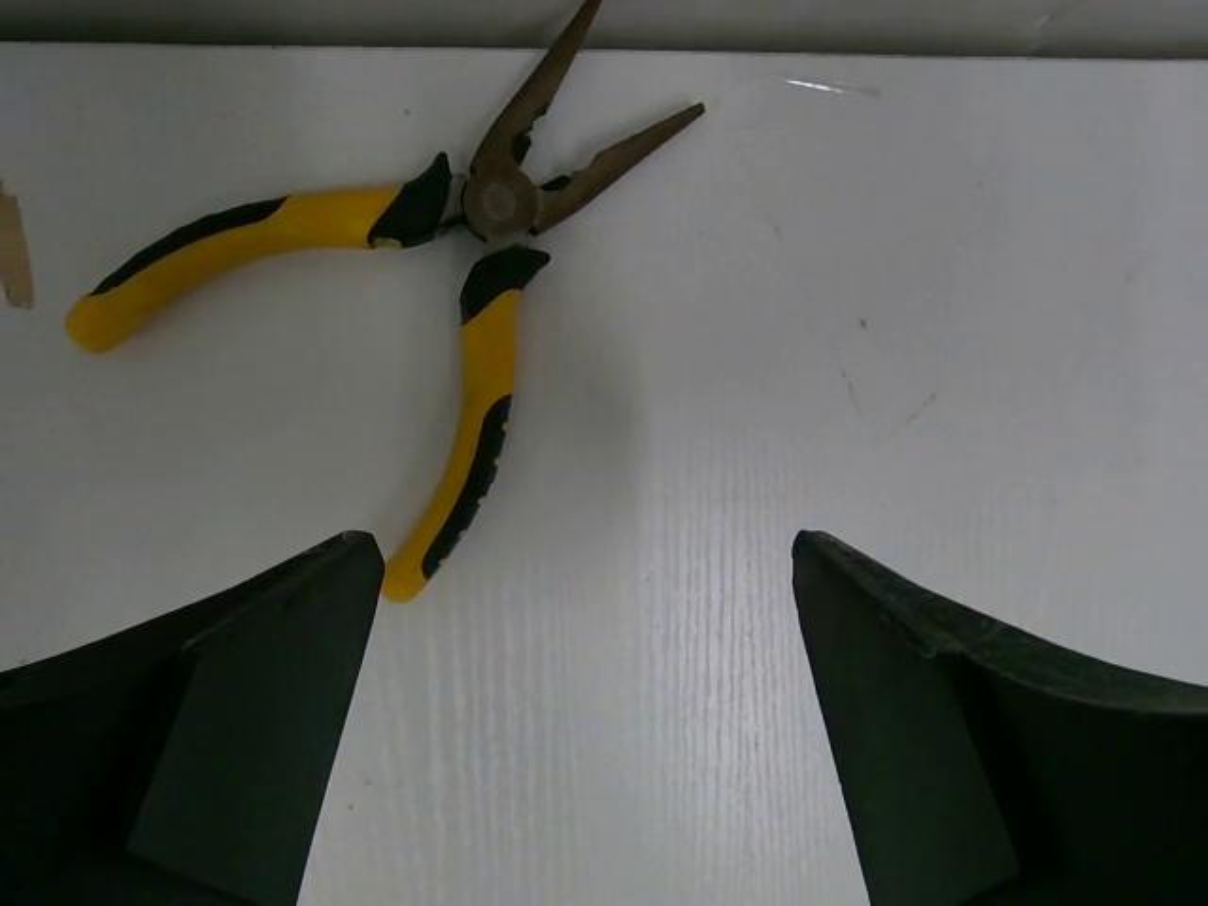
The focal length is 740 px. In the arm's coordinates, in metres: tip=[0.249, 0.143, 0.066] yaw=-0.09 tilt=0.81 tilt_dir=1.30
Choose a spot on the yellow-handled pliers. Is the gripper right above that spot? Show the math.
Yellow-handled pliers: at (497, 202)
Spot straight below the gripper: (551, 504)
Offset right in the image ≈ -0.013 m
Offset up in the image ≈ 0.078 m
Image right, in the arm's axes = (cos(yaw), sin(yaw)) = (cos(-0.09), sin(-0.09)) = (0.996, -0.090)
Image up, in the arm's axes = (-sin(yaw), cos(yaw)) = (0.090, 0.996)
Move = offset right × image right + offset up × image up = -0.013 × (0.996, -0.090) + 0.078 × (0.090, 0.996) = (-0.006, 0.079) m
Goal = tip + move = (0.249, 0.143) + (-0.006, 0.079) = (0.243, 0.222) m
Length of the move = √((-0.006)² + 0.079²) = 0.079 m
Lined up (within 0.02 m)? 0.079 ≥ 0.02, so no
